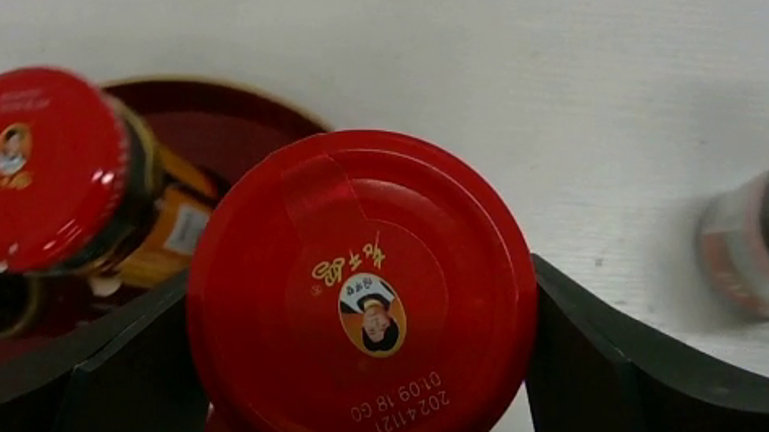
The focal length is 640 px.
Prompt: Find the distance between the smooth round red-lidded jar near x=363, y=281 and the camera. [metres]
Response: around 0.119 metres

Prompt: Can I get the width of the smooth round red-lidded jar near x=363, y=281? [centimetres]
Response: around 6.5 centimetres

